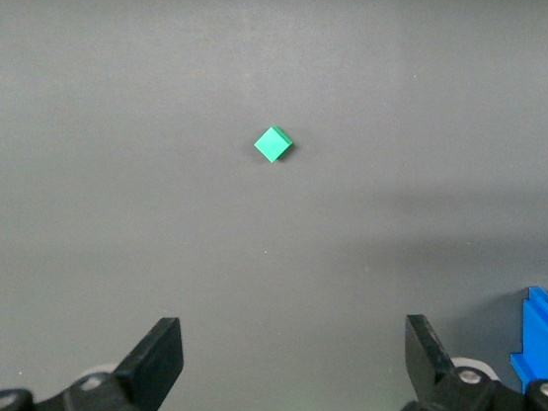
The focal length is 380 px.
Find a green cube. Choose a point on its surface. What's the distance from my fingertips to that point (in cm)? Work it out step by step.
Where the fingertips would meet: pixel (295, 341), depth ≈ 16.4 cm
Green cube: pixel (274, 142), depth ≈ 52.4 cm
Forward = object depth − fingertip depth = 52.4 − 16.4 = 36.0 cm
Right of the fingertips ≈ -5.0 cm
Down from the fingertips ≈ -13.6 cm
Straight-line distance = √(forward² + right² + down²) = √(36.0² + (-5.0)² + (-13.6)²) = 38.8 cm
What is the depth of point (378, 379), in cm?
64.1
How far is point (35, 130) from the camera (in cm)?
58.1
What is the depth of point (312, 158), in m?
0.558
